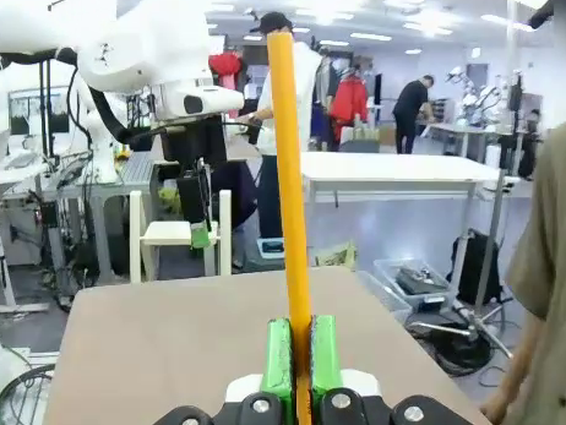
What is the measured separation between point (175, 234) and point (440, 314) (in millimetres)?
1476

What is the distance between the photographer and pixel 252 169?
340.3cm

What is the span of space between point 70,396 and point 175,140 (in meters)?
0.385

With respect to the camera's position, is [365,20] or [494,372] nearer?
[494,372]

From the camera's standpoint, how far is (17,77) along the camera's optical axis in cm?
300.3

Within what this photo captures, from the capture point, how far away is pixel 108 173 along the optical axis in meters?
2.265

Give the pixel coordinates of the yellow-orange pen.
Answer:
(284, 162)

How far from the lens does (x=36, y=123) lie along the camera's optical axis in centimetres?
265.0

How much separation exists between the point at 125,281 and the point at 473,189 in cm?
197.7

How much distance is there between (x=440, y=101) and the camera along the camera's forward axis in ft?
19.273

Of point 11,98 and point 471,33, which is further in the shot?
point 471,33

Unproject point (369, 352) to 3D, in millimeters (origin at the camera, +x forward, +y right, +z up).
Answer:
(676, 137, -221)

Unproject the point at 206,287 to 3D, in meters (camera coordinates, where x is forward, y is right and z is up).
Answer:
(0.879, -0.154, -0.149)

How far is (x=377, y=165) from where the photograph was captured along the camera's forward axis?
217.1 centimetres

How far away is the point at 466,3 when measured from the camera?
508.6cm

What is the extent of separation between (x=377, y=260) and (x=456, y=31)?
4.174 metres

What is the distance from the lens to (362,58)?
18.652ft

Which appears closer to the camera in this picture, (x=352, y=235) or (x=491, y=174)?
(x=491, y=174)
